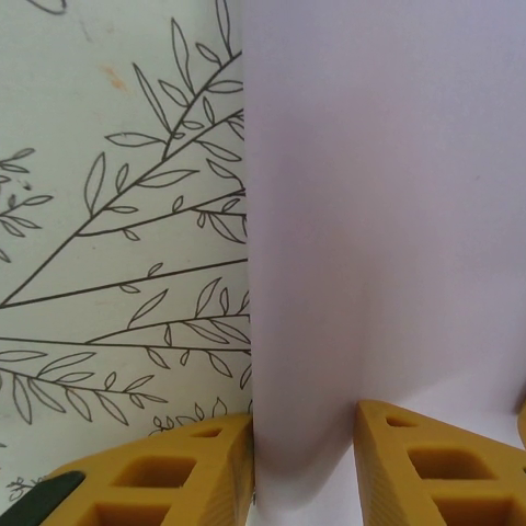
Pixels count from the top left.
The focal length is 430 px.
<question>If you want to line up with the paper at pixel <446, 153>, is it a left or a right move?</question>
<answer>right</answer>
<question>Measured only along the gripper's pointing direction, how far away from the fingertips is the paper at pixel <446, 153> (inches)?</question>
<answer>about 0.4 in</answer>
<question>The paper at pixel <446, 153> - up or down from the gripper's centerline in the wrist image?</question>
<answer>up</answer>
